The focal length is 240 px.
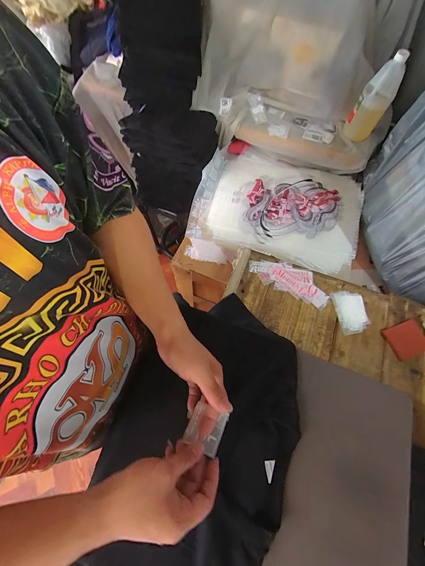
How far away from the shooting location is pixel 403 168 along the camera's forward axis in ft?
2.259

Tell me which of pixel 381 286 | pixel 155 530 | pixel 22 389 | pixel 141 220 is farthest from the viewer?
pixel 381 286

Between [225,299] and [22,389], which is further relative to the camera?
[225,299]

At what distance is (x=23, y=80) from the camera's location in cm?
16.6

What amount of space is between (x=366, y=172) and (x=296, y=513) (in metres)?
0.998

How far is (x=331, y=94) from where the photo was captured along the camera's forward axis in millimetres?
813

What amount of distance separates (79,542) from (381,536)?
417mm

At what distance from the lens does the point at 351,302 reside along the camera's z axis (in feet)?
2.062

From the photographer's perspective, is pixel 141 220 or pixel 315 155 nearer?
pixel 141 220

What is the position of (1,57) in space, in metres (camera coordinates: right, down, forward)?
(-0.131, -0.141, 0.151)

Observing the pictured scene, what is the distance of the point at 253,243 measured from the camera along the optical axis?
2.616 ft

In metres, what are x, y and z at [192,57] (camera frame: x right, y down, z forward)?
(-0.065, -0.726, 0.778)

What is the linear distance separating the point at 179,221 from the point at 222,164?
324 millimetres

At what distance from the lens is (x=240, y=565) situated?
317mm

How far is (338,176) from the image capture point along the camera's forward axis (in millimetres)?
927

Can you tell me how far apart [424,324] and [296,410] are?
1.561 ft

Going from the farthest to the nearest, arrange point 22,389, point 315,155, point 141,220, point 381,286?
point 315,155, point 381,286, point 141,220, point 22,389

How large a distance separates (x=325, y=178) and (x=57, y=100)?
3.114ft

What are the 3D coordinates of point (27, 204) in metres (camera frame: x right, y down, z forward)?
(-0.129, -0.055, 0.169)

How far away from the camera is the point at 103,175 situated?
0.292m

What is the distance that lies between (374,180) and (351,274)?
13.16 inches

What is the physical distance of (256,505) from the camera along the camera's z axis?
1.135 ft

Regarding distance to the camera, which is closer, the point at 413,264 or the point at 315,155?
the point at 413,264
